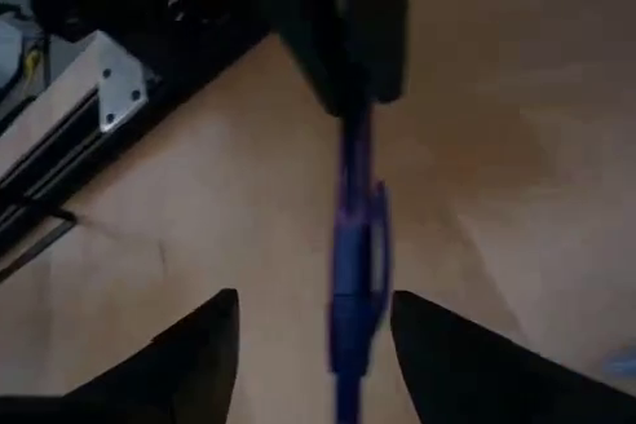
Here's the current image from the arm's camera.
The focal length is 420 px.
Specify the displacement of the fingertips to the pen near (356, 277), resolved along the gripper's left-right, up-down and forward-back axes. Right: 1.1 centimetres; up: 0.7 centimetres; forward: 0.4 centimetres.
